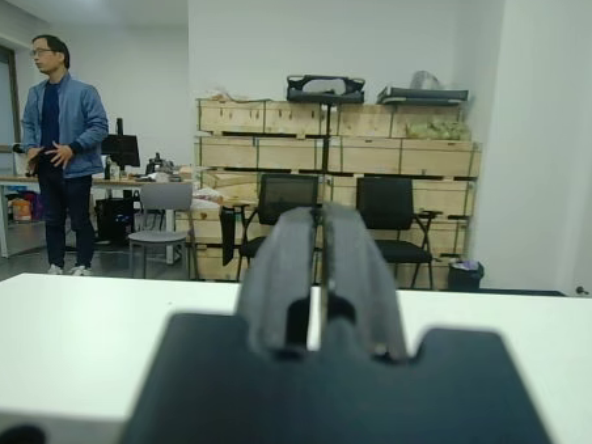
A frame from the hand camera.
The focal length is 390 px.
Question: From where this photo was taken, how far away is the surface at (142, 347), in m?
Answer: 0.44 m

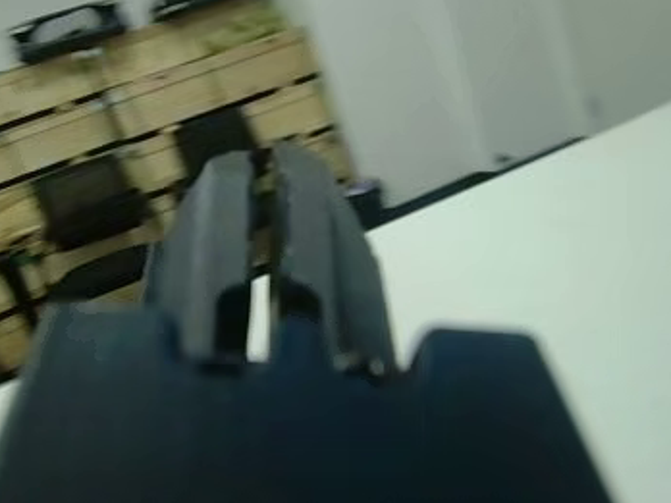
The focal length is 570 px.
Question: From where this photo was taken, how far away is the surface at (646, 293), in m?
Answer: 0.41 m

